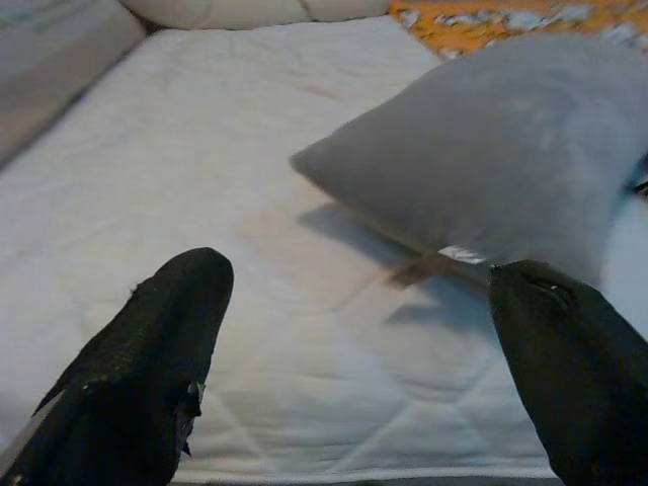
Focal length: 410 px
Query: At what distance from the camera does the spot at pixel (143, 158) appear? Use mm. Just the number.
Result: 574
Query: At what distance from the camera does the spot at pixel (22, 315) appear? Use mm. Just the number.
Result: 364
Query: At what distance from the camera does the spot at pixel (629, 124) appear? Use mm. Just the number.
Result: 346
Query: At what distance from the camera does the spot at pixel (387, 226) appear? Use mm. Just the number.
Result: 349
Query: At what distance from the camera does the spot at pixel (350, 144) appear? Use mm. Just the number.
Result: 364
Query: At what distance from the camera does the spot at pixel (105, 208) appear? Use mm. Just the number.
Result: 483
